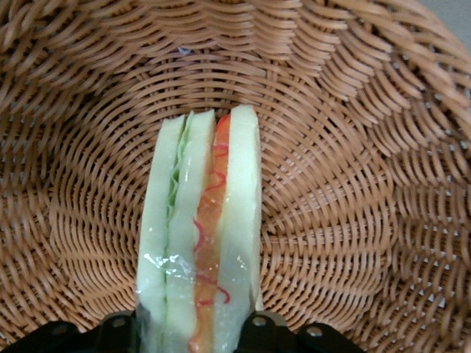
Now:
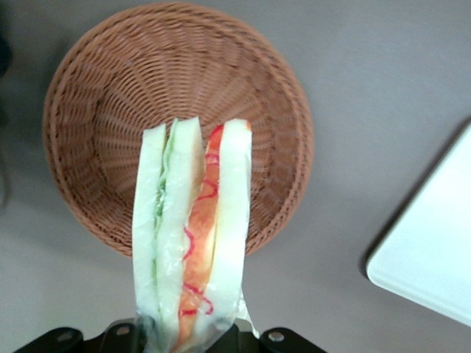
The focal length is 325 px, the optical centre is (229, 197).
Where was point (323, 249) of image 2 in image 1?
out of view
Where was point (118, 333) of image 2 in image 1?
on the gripper
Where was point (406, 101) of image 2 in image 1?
out of view
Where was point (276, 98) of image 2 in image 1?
[440, 258]
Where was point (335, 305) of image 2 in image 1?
out of view
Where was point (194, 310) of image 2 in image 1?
moved
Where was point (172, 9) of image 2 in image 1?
out of view
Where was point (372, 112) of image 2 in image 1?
out of view
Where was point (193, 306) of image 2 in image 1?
moved
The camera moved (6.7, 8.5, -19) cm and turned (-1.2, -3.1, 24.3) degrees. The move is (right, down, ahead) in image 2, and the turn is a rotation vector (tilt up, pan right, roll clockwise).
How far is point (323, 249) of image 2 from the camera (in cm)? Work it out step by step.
Same point in image 1: out of view, so can't triangulate
Estimated depth ≈ 45.9 cm
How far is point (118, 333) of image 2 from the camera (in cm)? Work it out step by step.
Same point in image 1: it moves with the camera, so can't triangulate
Estimated depth ≈ 10.8 cm
